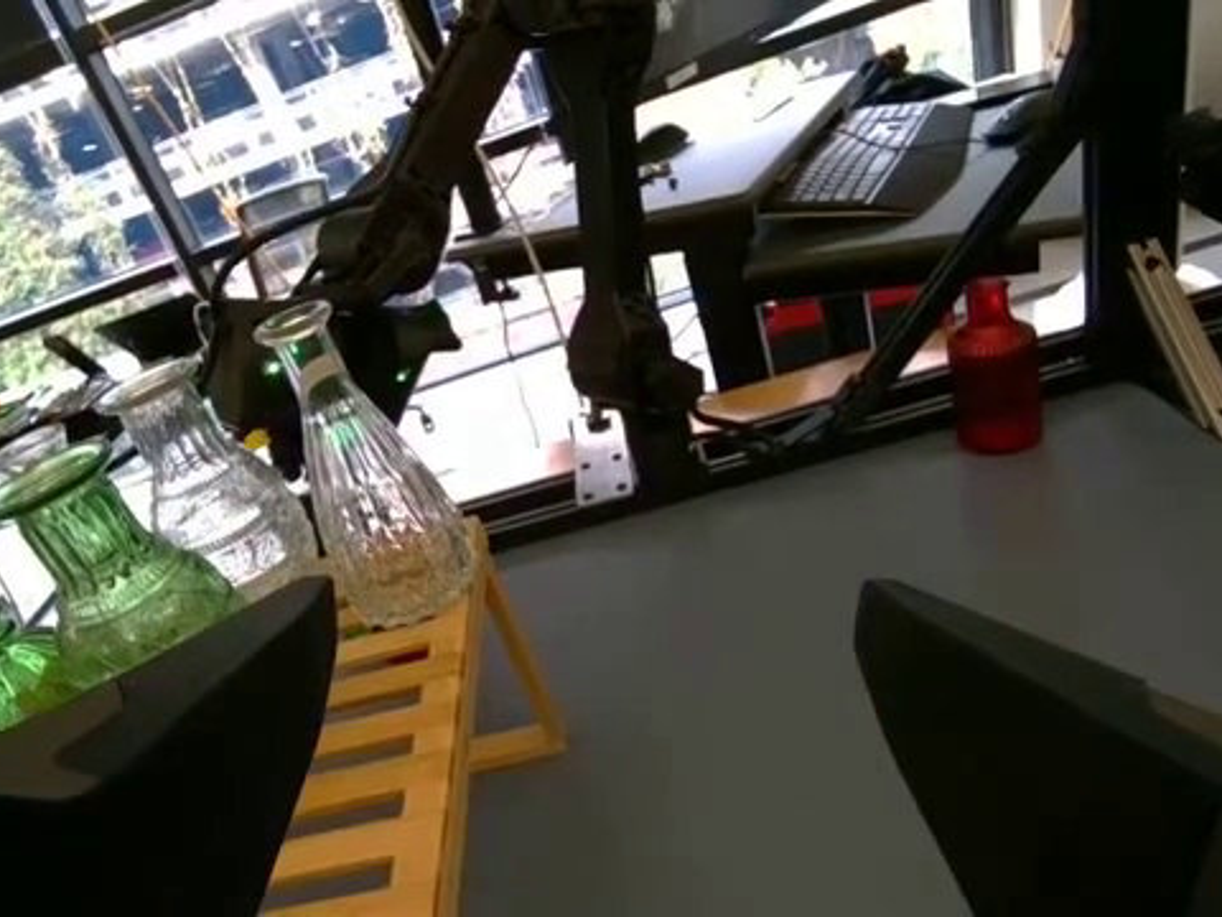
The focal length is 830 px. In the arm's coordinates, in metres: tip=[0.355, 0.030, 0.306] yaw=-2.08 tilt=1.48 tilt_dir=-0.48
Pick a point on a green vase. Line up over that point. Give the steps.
Green vase: pixel (143, 594)
Where the gripper would land: below the picture
Gap right in the picture ≈ -0.182 m
Gap up in the picture ≈ 0.172 m
Picture right, in the arm's axes = (cos(yaw), sin(yaw)) = (cos(-2.08), sin(-2.08)) = (-0.487, -0.873)
Picture up, in the arm's axes = (-sin(yaw), cos(yaw)) = (0.873, -0.487)
Move = gap right × picture right + gap up × picture up = -0.182 × (-0.487, -0.873) + 0.172 × (0.873, -0.487) = (0.239, 0.075) m
Goal = tip + move = (0.355, 0.030) + (0.239, 0.075) = (0.594, 0.105) m
Distance to move = √(0.239² + 0.075²) = 0.250 m
Lined up to begin with (within 0.02 m)? 0.250 ≥ 0.02, so no
